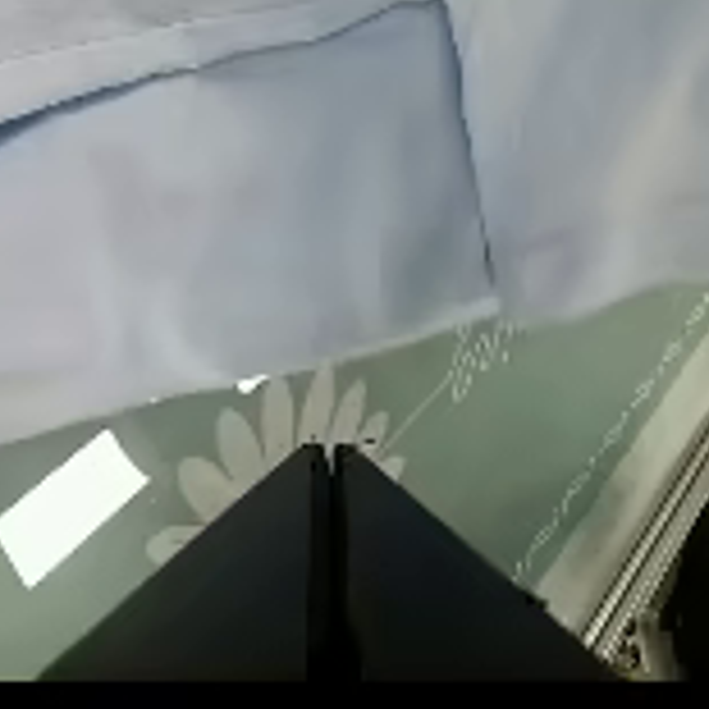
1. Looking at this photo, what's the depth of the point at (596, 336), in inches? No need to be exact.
The range from the camera to the point at (596, 336) is 20 inches.
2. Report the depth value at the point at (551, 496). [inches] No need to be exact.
The estimated depth of the point at (551, 496) from the camera is 19 inches.
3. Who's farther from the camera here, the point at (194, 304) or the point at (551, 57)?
Comparing the point at (194, 304) with the point at (551, 57), the object at greater depth is the point at (551, 57).
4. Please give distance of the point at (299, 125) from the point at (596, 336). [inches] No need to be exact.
The distance separating the point at (299, 125) and the point at (596, 336) is roughly 9 inches.
